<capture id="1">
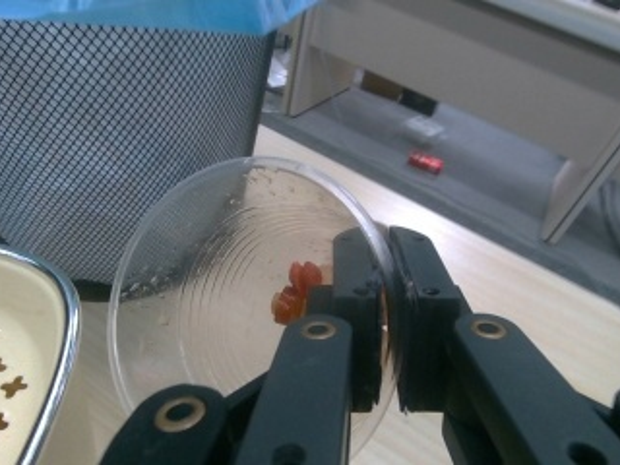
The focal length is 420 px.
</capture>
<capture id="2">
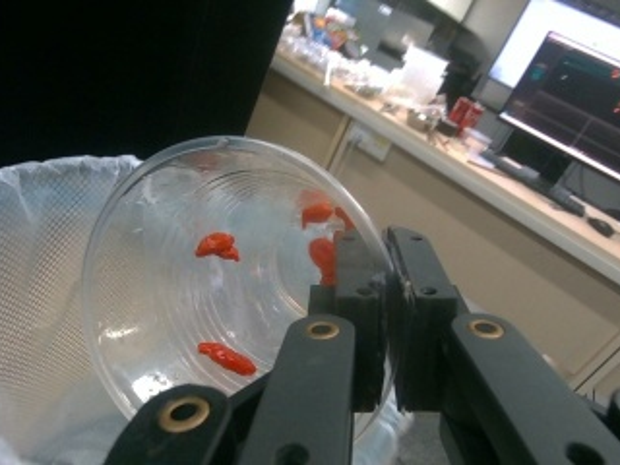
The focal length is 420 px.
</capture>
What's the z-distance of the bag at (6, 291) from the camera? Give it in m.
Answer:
Around 0.26 m
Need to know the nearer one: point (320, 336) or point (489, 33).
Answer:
Point (320, 336)
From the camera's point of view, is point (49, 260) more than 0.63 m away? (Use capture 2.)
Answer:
No
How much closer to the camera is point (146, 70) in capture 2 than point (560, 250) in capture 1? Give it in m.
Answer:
0.57 m
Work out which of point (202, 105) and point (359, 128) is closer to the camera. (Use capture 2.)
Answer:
Point (202, 105)
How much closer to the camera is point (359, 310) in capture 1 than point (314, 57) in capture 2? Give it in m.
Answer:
1.59 m
